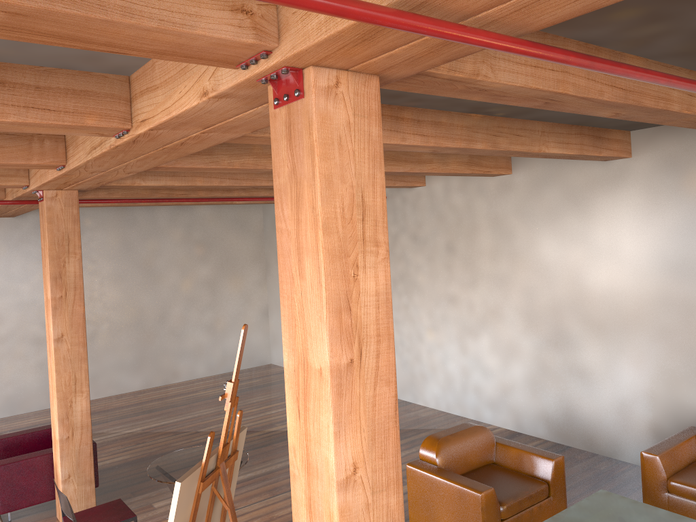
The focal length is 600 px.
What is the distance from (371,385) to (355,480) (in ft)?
1.03

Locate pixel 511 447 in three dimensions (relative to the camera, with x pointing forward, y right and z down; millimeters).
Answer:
(5312, 1442, 1891)

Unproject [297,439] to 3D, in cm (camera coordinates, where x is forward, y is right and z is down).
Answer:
(213, -18, 73)

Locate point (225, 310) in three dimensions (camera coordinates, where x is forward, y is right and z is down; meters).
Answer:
(11.55, -2.35, 1.49)

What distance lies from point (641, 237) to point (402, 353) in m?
4.02

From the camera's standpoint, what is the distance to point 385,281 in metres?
2.11

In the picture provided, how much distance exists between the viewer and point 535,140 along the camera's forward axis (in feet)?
16.7

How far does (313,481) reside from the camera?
206cm

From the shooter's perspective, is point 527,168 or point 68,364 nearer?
point 68,364

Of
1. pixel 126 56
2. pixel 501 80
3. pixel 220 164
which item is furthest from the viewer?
pixel 220 164

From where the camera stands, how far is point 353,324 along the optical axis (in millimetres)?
2022

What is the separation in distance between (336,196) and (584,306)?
5.31 metres

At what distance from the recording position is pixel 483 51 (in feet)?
8.12

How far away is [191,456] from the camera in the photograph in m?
4.54

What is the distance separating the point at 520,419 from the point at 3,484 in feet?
18.1

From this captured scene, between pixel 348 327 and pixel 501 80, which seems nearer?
pixel 348 327

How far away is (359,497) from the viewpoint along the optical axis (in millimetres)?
2013

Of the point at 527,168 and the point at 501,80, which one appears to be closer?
the point at 501,80

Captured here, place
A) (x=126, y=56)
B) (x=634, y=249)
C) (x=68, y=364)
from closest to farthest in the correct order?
(x=126, y=56) < (x=68, y=364) < (x=634, y=249)

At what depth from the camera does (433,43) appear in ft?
5.94

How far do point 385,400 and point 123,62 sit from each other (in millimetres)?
1960

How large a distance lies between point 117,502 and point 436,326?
198 inches

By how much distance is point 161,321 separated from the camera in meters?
10.8
